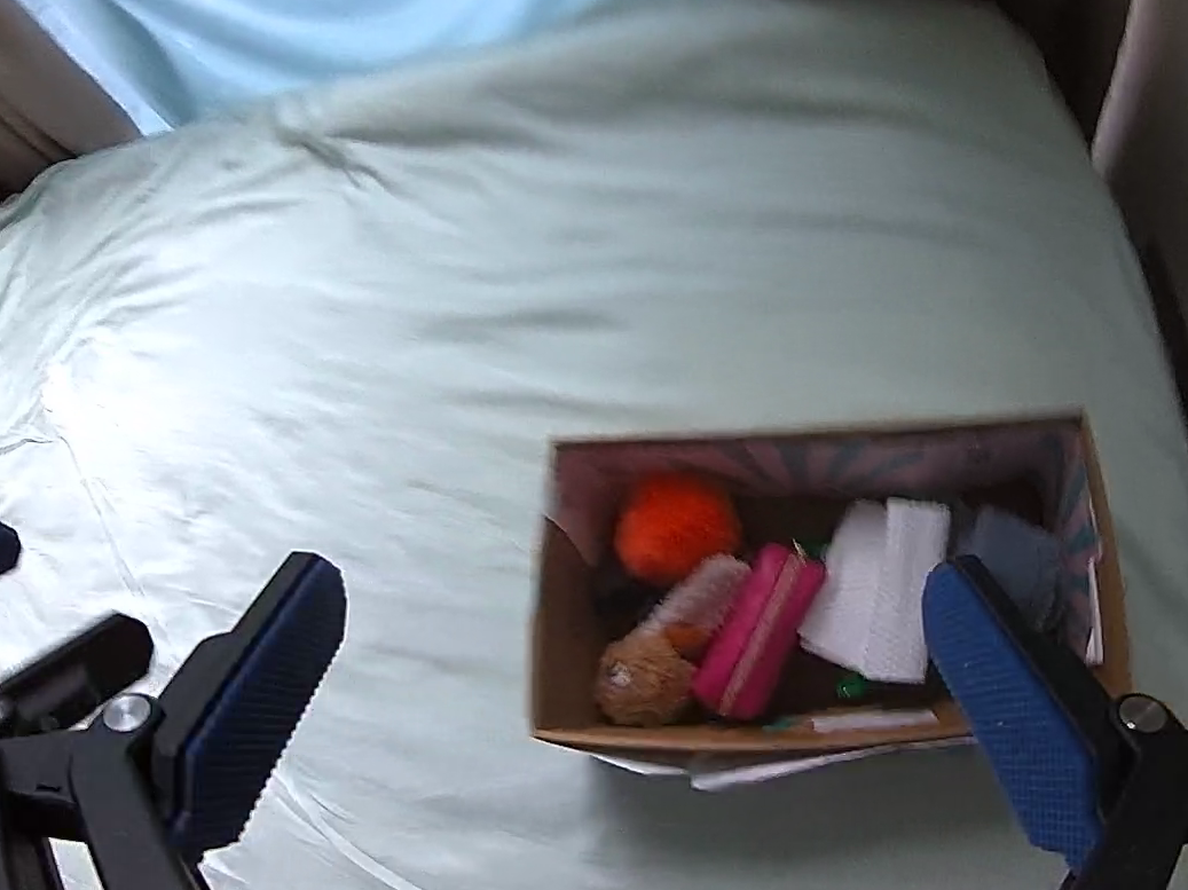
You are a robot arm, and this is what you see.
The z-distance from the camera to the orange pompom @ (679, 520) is 15 inches.
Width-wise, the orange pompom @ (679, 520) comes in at 3 inches.
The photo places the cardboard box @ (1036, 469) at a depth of 15 inches.
